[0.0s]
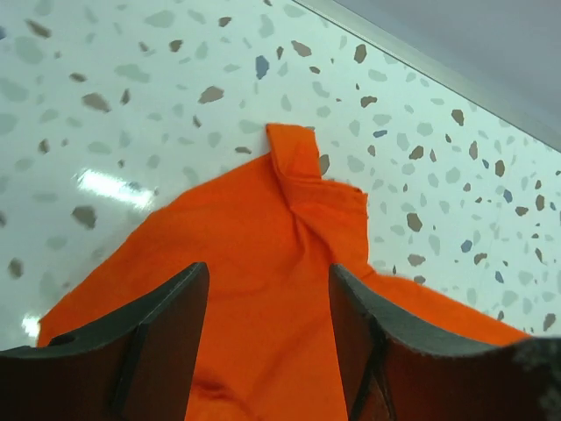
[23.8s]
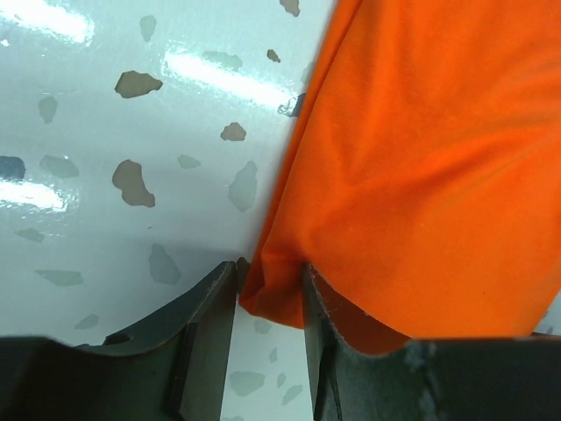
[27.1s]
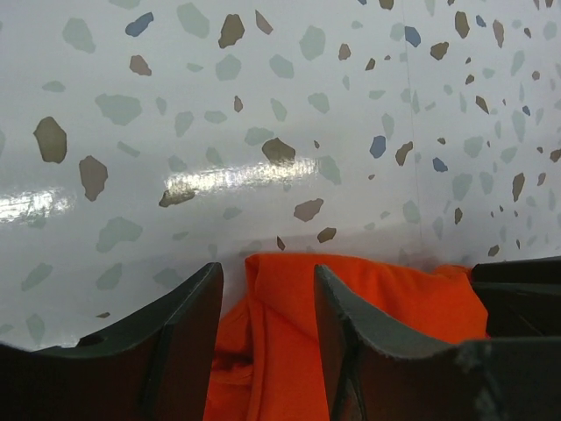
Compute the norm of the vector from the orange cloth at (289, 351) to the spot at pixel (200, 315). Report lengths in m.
0.087

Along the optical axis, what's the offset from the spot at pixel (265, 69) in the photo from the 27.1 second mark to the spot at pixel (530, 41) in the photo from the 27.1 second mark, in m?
0.088

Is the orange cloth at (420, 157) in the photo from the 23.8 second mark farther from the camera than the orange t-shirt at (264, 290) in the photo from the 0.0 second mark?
nope

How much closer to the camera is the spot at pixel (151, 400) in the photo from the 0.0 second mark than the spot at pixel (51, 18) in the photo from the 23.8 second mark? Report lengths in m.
0.022

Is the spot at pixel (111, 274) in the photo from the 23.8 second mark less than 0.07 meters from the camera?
nope

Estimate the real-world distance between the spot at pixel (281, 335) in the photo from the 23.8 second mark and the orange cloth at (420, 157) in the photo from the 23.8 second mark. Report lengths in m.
0.110

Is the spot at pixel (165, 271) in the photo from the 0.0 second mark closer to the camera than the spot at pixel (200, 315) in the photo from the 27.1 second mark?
nope

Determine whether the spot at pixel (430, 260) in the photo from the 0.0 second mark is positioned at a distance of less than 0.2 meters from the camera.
nope

